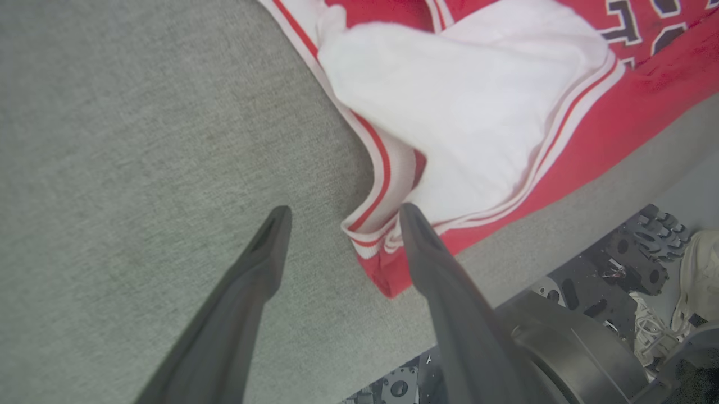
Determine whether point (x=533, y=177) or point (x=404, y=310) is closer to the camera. Looks like point (x=533, y=177).
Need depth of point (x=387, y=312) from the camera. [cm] Estimated at 15.7 centimeters.
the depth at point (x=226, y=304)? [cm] Depth: 6.6 centimeters.
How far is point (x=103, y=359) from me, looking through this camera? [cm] I'd say 12.5 centimeters.
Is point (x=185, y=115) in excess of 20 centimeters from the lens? No.
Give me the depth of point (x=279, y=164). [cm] Roughly 13.0 centimeters.
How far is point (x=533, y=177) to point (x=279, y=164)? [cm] Best guess: 12.6 centimeters.
